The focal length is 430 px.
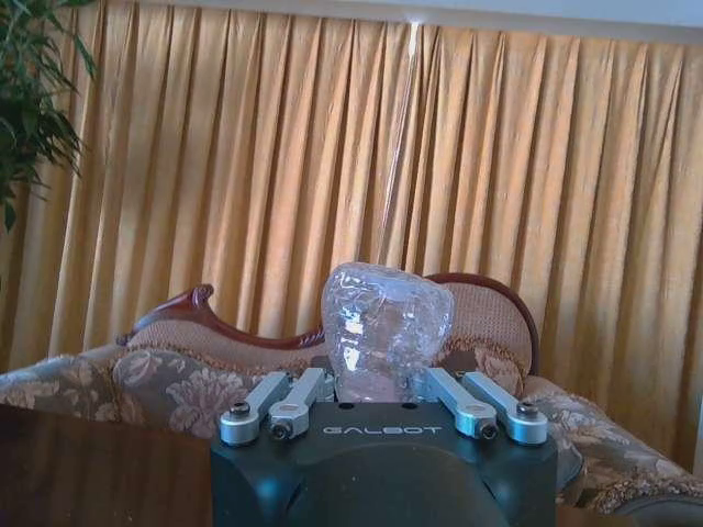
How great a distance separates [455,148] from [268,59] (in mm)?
1116

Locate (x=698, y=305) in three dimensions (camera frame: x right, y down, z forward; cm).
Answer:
(174.0, 19.6, 210.5)

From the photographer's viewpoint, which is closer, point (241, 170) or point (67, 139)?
point (67, 139)

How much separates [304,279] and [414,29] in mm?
1448

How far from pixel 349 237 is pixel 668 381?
1757mm

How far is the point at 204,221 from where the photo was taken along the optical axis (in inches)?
93.30

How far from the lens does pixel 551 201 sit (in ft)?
7.244

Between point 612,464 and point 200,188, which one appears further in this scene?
point 200,188

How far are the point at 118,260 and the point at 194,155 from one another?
734 millimetres

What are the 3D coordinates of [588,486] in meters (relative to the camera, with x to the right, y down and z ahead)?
(0.468, 0.428, 0.823)

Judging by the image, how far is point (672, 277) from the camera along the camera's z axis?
2147 millimetres

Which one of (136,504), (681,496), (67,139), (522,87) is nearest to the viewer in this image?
(136,504)

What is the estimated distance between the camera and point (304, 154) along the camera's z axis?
2293 millimetres

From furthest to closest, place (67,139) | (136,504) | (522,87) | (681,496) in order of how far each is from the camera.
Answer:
1. (522,87)
2. (67,139)
3. (681,496)
4. (136,504)

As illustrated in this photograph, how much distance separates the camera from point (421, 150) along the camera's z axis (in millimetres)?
2257

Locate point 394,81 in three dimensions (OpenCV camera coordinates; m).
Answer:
(0.255, -0.970, 2.249)

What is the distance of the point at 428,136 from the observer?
2261 millimetres

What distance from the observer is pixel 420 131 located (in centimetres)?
225.4

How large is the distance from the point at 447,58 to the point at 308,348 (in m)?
1.675

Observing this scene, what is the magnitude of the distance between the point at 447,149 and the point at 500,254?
2.013 ft

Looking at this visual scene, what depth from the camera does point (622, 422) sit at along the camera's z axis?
211.9 centimetres

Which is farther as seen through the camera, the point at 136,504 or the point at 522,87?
the point at 522,87

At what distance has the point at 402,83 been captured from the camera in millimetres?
2248
